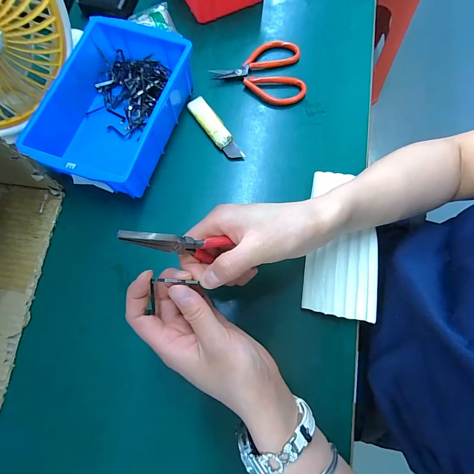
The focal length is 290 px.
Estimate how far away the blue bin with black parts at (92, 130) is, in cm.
35.8
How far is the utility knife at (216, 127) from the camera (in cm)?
38.0
